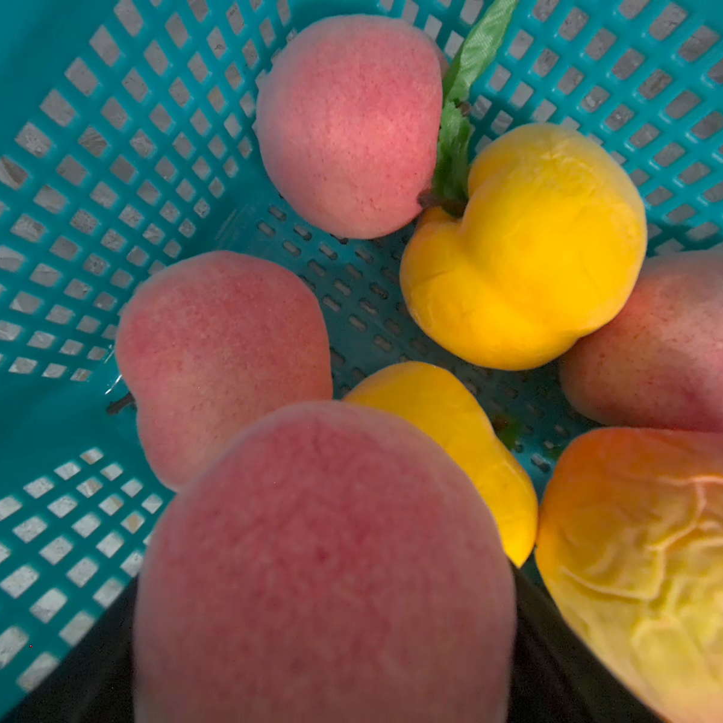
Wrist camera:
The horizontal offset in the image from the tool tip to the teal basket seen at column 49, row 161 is 0.082 m to the left.
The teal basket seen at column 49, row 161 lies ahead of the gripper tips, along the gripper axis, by 0.065 m.
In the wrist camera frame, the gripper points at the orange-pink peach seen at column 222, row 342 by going up.
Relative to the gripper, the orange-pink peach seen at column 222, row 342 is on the left.
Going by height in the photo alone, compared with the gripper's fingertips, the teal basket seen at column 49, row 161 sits higher.
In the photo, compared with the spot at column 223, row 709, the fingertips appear higher.
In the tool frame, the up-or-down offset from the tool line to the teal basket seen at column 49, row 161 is 0.079 m up.
